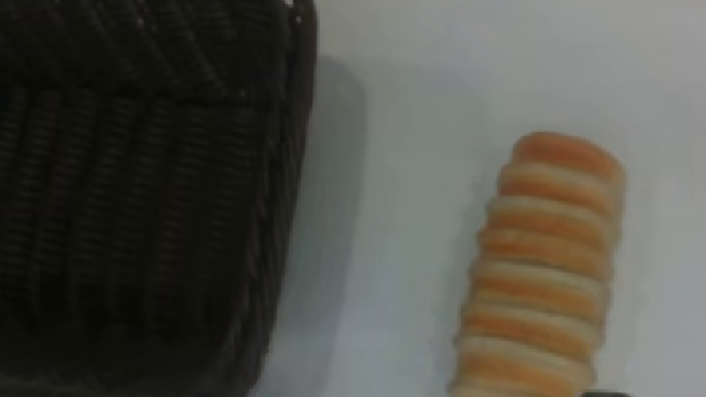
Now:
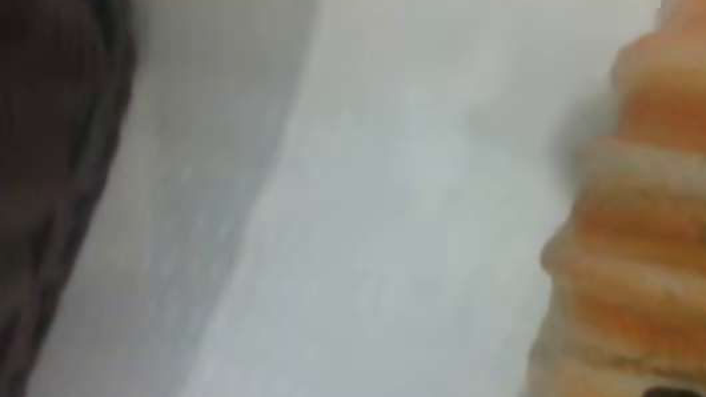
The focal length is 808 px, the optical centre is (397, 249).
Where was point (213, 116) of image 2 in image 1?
[345, 209]
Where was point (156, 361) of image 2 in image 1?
[324, 323]
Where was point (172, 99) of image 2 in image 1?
[325, 204]
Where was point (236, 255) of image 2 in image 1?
[359, 268]
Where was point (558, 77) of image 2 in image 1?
[493, 175]
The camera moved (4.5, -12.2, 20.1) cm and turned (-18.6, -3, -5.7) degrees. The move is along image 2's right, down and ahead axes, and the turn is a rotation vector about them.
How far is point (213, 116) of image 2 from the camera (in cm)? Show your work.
In image 1: (345, 209)
Lens distortion: small
Without the rotation = (345, 209) rotated by (18.6, 3, 5.7) degrees = (404, -71)
Parallax in x = 404 - 213 = 191 px
Pixels from centre = 404 - 397 = 7 px
Depth = (focal length * move right - pixels from centre * move ahead) / parallax = (808 * 4.5 - 7 * 20.1) / 191 = (3636 - 140.7) / 191 = 3495.3 / 191 = 18.3 cm
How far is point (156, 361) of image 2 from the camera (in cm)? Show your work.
In image 1: (324, 323)
Lens distortion: small
Without the rotation = (324, 323) rotated by (18.6, 3, 5.7) degrees = (372, 52)
Parallax in y = 52 - 361 = -309 px
Pixels from centre = 52 - 249 = -197 px
Depth = (focal length * move down - pixels from centre * move ahead) / parallax = (808 * (-12.2) - (-197) * 20.1) / (-309) = (-9857.6 - (-3959.7)) / (-309) = -5897.9 / (-309) = 19.1 cm
